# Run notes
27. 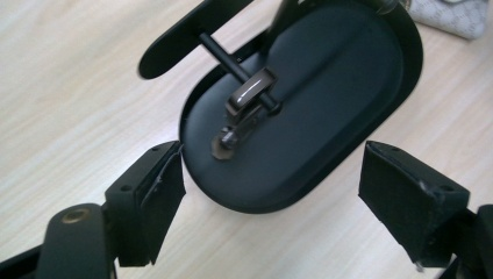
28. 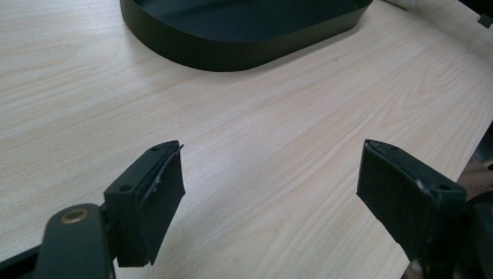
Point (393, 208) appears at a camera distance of 80 millimetres.
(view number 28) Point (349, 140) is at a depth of 202 millimetres.
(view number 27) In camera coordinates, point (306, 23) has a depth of 291 millimetres.
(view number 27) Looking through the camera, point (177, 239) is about 249 millimetres away.
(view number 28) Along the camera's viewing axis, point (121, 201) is 64 millimetres out.
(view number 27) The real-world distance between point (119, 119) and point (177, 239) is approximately 135 millimetres.
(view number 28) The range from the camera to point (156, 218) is 75 millimetres.
